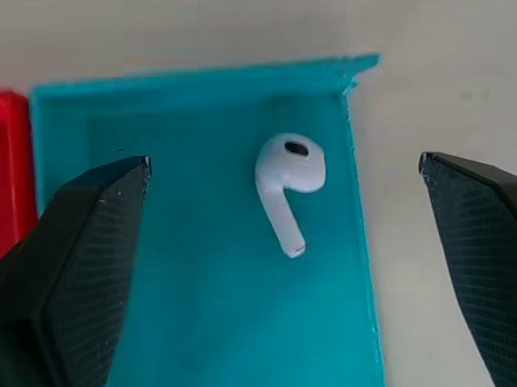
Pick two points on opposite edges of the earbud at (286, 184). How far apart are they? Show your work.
Real size ≈ 2.6 cm
Edge pixels: (273, 231), (301, 135)
Apparent size = √((301 - 273)² + (231 - 135)²) = 100 px
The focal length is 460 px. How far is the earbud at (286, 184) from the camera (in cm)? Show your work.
Distance from the camera = focal length × real size / apparent size = 460 × 2.6 / 100 = 12.0 cm
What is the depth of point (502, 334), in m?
0.07
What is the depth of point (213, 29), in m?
0.13
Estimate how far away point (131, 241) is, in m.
0.09
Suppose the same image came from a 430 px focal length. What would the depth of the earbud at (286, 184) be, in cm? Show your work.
Distance from the camera = focal length × real size / apparent size = 430 × 2.6 / 100 = 11.2 cm
